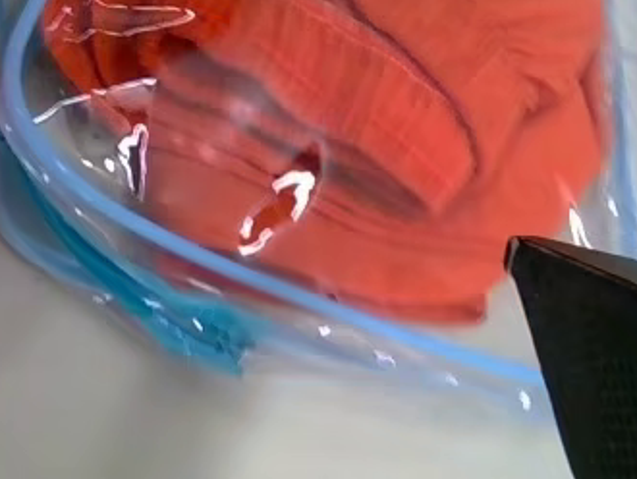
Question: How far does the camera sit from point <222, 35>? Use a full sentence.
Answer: Relative to the camera, point <222, 35> sits at a depth of 17.4 centimetres.

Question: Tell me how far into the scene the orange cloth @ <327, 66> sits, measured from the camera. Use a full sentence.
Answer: The distance from the camera to the orange cloth @ <327, 66> is 18.0 centimetres.

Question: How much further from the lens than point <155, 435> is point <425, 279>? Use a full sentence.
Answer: How much farther point <425, 279> is than point <155, 435> from the camera: 2.9 centimetres.

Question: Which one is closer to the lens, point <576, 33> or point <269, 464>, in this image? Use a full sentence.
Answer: Comparing point <576, 33> and point <269, 464>, the smaller distance from the camera belongs to point <269, 464>.

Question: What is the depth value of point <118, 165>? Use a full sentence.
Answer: Judging by eye, point <118, 165> is 16.7 centimetres from the camera.

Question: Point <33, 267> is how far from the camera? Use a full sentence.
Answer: Relative to the camera, point <33, 267> sits at a depth of 15.9 centimetres.

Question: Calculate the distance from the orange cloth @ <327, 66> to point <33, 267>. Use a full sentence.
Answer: The direct distance between the orange cloth @ <327, 66> and point <33, 267> works out to 8.1 centimetres.

